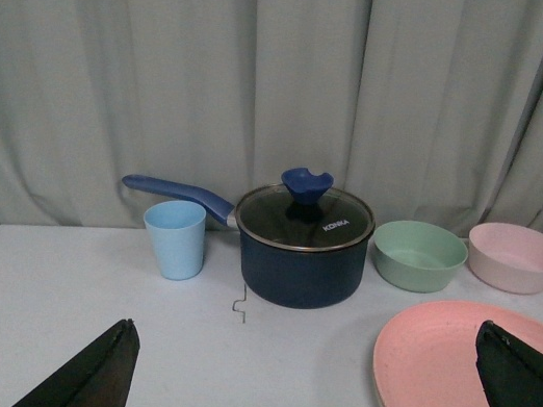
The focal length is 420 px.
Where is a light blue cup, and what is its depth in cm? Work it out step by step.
Pixel: (176, 219)
Endpoints: (174, 201), (174, 279)
Size in the image = 279 − 201 = 78 px
Physical size ≈ 10.3 cm
Depth = focal length × physical size ÷ size in the image = 420 × 10.3 ÷ 78 = 55.5 cm
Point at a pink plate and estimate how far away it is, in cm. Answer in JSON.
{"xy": [433, 401], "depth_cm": 38.0}
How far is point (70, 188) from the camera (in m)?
0.600
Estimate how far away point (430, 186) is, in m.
0.599
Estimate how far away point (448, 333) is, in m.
0.455
